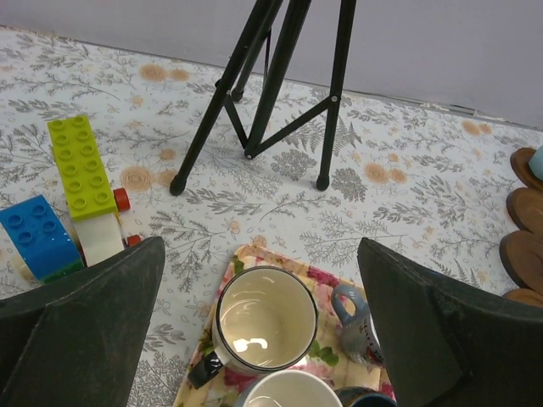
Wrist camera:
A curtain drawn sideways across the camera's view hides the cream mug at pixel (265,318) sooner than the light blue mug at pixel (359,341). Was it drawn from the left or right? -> left
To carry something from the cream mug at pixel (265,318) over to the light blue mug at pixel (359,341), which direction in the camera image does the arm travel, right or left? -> right
